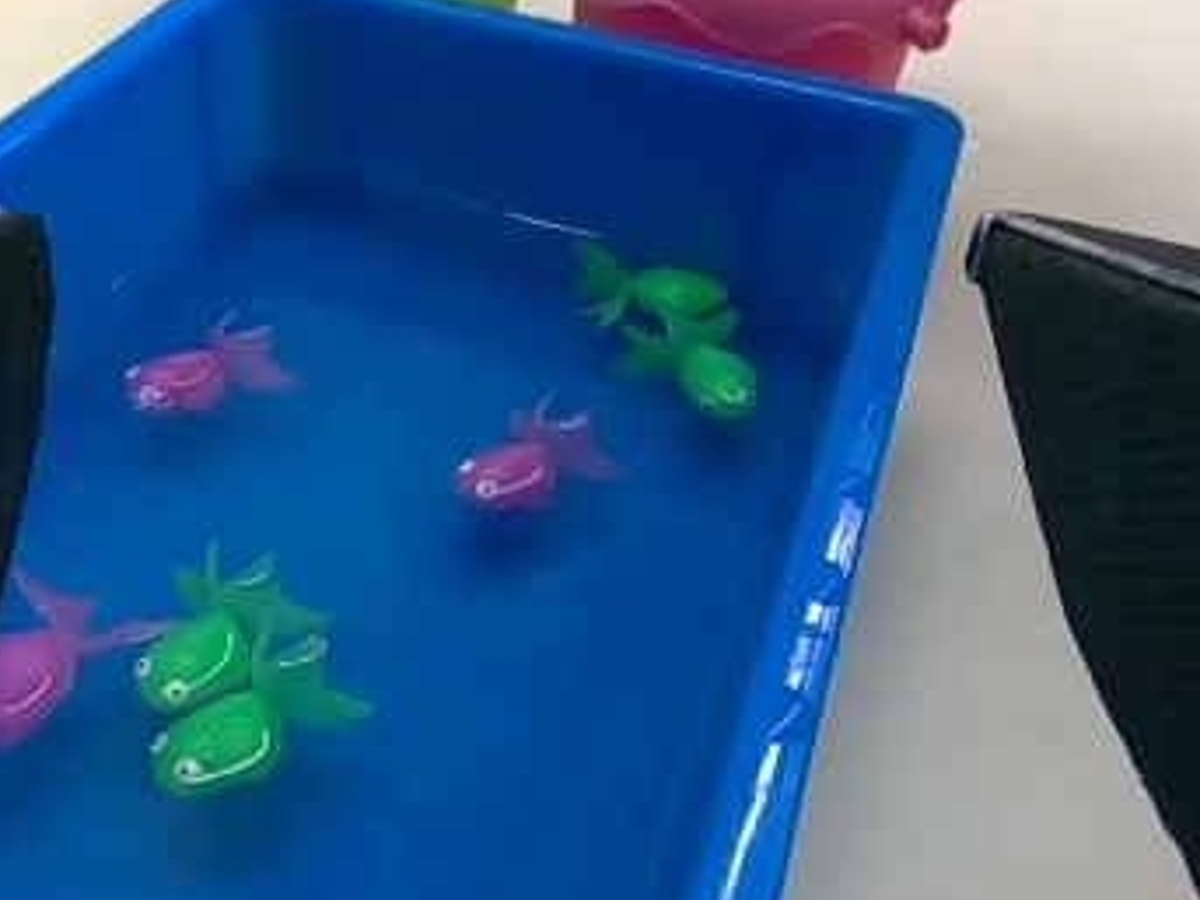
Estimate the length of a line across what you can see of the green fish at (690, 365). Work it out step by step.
Real size: about 3.2 cm
Edge pixels: (620, 365), (750, 365)
Size in the image = 750 - 620 = 130 px
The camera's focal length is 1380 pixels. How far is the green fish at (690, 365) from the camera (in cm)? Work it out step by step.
Depth = focal length * real size / size in the image = 1380 * 3.2 / 130 = 34.0 cm
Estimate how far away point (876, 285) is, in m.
0.265
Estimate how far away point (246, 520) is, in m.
0.294
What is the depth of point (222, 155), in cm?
37.1
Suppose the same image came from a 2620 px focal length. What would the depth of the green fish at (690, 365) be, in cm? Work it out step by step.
Depth = focal length * real size / size in the image = 2620 * 3.2 / 130 = 64.5 cm
